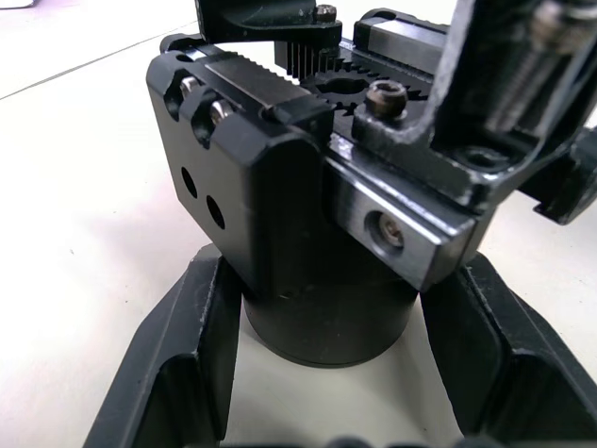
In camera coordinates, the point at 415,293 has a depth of 0.078 metres.
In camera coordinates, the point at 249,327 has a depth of 0.094 metres.
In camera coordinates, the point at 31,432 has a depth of 0.076 metres.
